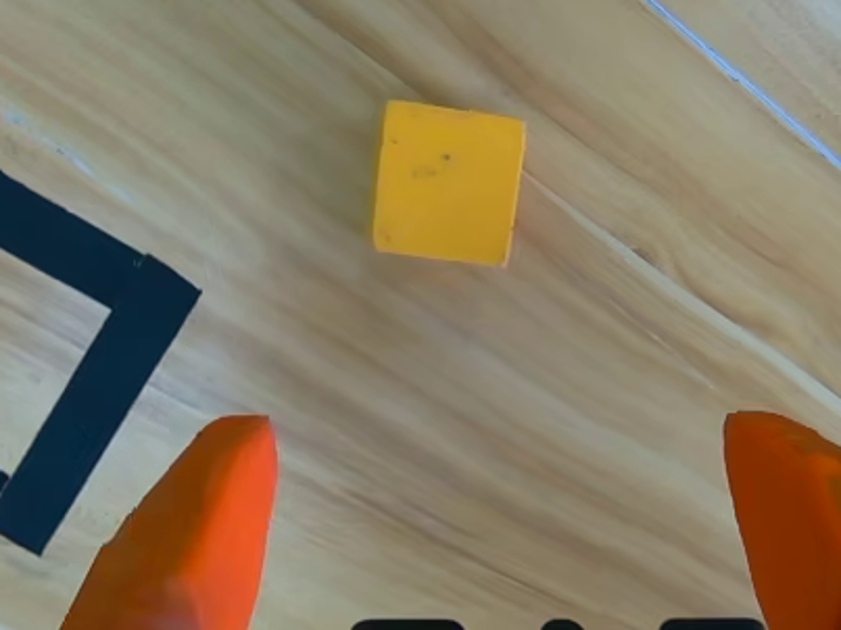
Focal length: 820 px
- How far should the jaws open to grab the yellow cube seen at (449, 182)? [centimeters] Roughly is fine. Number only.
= 4
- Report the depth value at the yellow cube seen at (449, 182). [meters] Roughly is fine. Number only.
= 0.22
